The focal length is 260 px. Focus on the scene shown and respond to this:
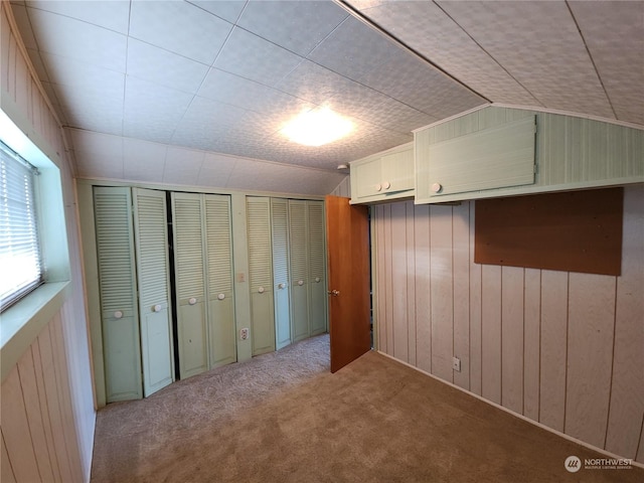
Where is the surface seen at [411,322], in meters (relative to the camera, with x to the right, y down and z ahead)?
(0.91, 0.83, 2.66)

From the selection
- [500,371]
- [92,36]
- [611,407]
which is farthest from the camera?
[500,371]

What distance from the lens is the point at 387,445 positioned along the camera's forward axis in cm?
172

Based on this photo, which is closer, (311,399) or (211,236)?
(311,399)

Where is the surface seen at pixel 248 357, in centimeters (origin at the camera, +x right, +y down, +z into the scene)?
(-85, 134, 299)

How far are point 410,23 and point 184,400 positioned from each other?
294cm

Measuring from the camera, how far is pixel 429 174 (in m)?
1.85

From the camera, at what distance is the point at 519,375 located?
195cm

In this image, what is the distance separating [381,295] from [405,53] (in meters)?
2.35

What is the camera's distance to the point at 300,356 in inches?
119

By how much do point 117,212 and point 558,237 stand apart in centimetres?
341

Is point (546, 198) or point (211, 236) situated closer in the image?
point (546, 198)

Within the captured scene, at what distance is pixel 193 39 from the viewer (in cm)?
95

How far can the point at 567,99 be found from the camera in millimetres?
1165

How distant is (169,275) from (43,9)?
2.13 meters

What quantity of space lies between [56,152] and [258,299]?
2.16 m

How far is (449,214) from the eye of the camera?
2293mm

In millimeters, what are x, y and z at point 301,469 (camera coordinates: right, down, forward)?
(-125, 1378, 1570)

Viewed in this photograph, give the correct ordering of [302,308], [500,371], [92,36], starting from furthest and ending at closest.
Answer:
[302,308], [500,371], [92,36]

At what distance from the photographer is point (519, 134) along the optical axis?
1.45m

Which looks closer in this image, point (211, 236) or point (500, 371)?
point (500, 371)

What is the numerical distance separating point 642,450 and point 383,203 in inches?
93.0

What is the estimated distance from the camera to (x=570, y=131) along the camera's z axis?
1.32 m
